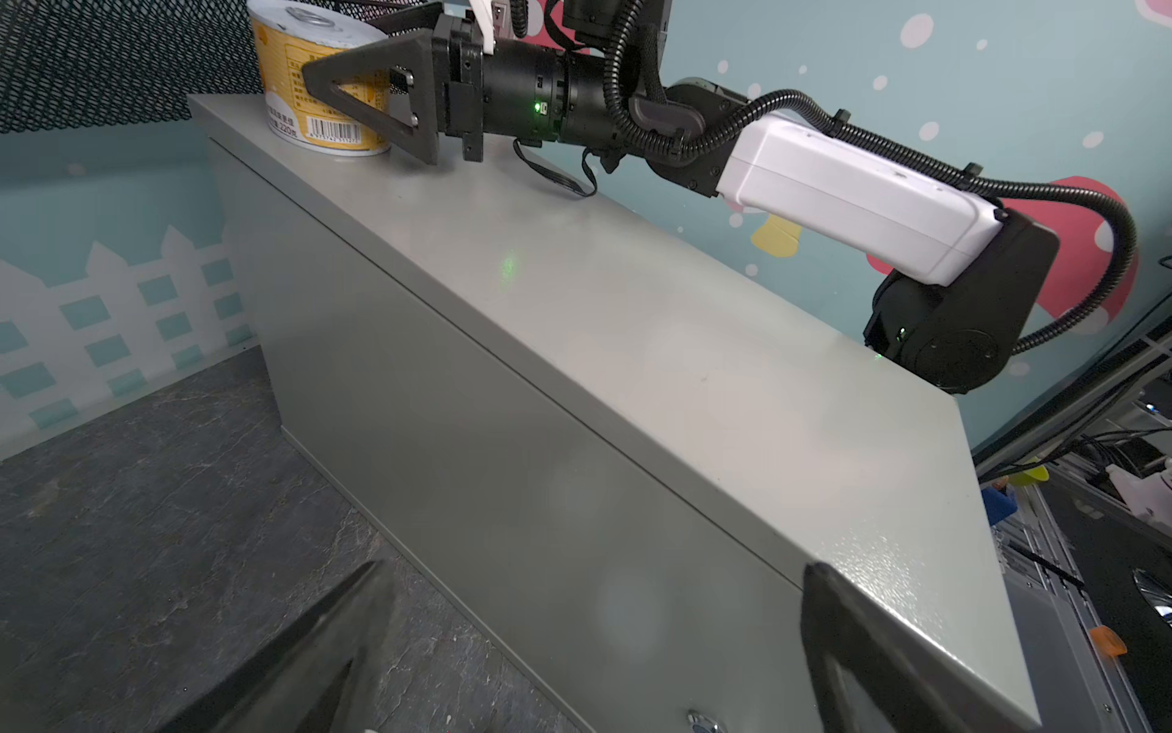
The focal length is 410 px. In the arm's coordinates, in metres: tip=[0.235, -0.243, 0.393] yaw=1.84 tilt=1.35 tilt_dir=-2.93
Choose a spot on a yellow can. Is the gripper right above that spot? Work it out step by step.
Yellow can: at (298, 32)
Where the gripper would land: (556, 646)
Error right in the image ≈ -0.183 m
Error up in the image ≈ 0.254 m
Image right, in the arm's axes = (cos(yaw), sin(yaw)) = (cos(1.84), sin(1.84)) = (-0.266, 0.964)
Image up, in the arm's axes = (-sin(yaw), cos(yaw)) = (-0.964, -0.266)
Move = error right * image right + error up * image up = -0.183 * (-0.266, 0.964) + 0.254 * (-0.964, -0.266) = (-0.196, -0.244) m
Target = tip + move = (0.235, -0.243) + (-0.196, -0.244) = (0.039, -0.487) m
Length of the move = sqrt((-0.196)^2 + (-0.244)^2) = 0.313 m
Lined up (within 0.02 m)? 0.313 >= 0.02, so no
